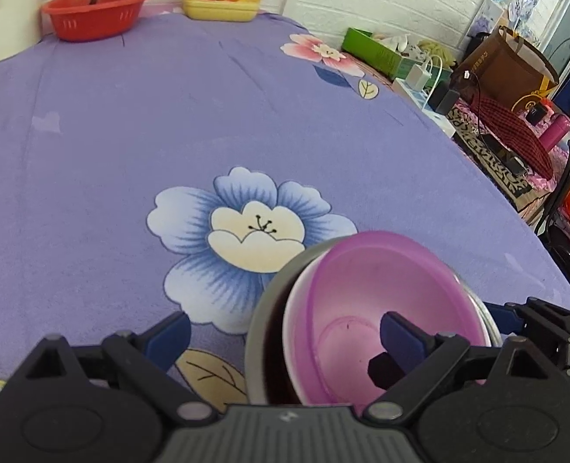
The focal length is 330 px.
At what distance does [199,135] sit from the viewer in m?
0.258

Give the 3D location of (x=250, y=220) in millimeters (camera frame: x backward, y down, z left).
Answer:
(-215, -7, 22)

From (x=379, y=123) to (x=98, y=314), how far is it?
0.340 m

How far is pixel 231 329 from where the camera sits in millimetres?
164

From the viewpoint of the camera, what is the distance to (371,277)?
156 millimetres

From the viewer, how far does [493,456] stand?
0.126ft

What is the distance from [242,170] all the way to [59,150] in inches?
6.04

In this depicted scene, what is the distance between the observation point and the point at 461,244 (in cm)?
25.8

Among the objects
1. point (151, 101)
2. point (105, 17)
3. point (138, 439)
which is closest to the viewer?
point (138, 439)

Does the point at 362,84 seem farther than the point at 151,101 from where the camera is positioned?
Yes

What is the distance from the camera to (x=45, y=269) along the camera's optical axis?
0.150 metres

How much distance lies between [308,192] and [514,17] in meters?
1.598

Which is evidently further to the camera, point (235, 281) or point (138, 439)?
point (235, 281)

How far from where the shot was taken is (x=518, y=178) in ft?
2.011

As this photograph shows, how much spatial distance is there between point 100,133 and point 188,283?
16.0 cm

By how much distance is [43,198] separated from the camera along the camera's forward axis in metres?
0.178

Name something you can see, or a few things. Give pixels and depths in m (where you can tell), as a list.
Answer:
- metal bowl (257, 331)
- purple bowl (364, 292): 0.158 m

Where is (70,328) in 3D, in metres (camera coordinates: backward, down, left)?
(-0.137, 0.050, 0.111)
